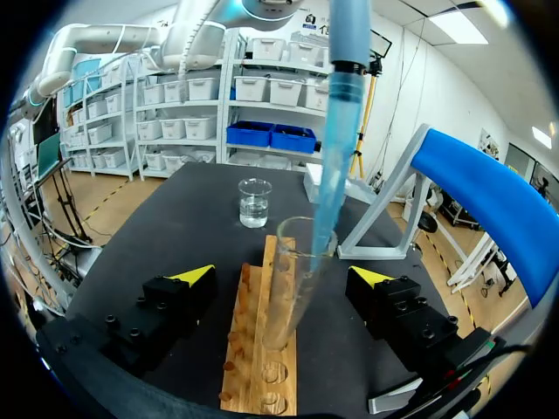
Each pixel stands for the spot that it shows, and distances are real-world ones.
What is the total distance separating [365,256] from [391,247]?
104 mm

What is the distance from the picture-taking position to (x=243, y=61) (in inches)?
49.47

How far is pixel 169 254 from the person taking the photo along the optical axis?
27.3 cm

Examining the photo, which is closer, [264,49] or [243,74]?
[264,49]

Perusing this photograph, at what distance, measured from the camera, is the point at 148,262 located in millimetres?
246

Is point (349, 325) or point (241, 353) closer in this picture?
point (241, 353)

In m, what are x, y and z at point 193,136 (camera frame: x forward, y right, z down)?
(1.672, -0.937, -0.703)

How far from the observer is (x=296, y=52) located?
1244 millimetres

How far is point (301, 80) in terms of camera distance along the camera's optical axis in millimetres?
1424

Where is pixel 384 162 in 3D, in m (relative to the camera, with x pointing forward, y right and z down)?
(2.286, 1.435, -0.582)

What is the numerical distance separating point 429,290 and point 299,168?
74.93 inches

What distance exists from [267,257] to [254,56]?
1755 millimetres

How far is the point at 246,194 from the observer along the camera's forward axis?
32.6 cm

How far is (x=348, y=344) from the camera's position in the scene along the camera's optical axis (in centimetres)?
18.4

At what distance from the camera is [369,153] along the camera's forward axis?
2220 millimetres

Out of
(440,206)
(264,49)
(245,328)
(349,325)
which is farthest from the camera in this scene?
(440,206)

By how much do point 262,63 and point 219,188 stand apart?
1.427 meters

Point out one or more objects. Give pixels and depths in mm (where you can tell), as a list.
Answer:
- rack [253, 358]: 107 mm
- test tube [293, 288]
- beaker [254, 202]
